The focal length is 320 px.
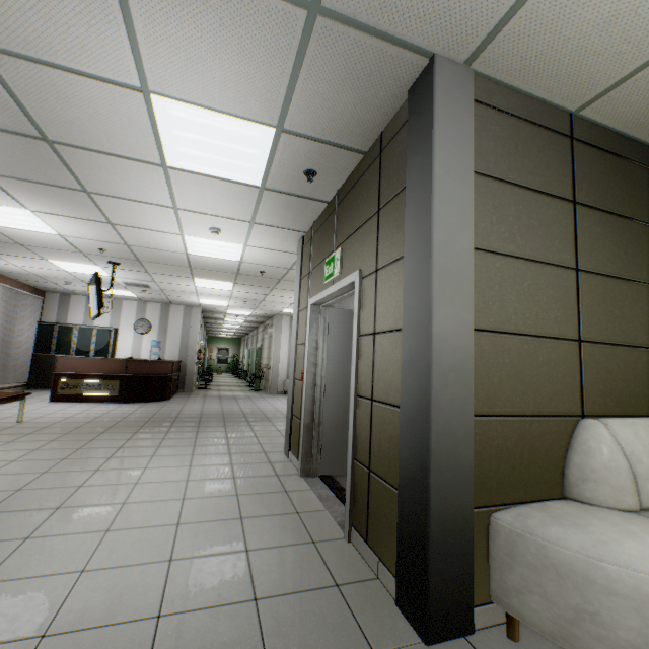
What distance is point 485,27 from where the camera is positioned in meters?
1.83

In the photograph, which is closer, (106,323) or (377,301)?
(377,301)

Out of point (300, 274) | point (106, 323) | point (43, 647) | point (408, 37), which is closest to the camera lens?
point (43, 647)

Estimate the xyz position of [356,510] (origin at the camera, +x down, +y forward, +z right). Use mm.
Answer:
(1443, 2516, 248)

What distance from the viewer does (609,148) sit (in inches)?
99.5

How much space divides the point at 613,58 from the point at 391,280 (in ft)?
6.07

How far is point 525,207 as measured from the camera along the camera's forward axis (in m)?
2.17

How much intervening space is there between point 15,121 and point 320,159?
2.66m

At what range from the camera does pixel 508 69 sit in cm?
208

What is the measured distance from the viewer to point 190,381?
40.6 ft

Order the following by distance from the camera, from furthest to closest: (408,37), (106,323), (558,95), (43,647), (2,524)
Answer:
(106,323) > (2,524) > (558,95) > (408,37) > (43,647)

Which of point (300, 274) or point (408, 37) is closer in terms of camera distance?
point (408, 37)

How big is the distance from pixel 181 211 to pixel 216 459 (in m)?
3.38

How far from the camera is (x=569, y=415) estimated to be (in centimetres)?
211

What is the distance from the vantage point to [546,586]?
5.00 ft

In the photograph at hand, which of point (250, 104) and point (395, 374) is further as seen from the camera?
point (250, 104)

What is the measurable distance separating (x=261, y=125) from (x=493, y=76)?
1736mm

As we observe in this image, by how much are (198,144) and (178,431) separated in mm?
4842

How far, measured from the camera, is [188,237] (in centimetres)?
534

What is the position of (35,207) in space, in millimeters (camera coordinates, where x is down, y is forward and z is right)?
(-1623, 4496, -3997)

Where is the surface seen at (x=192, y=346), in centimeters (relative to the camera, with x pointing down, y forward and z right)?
(84, 1251, -510)

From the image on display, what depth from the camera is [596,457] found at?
1.95 m

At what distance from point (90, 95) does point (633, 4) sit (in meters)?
3.48
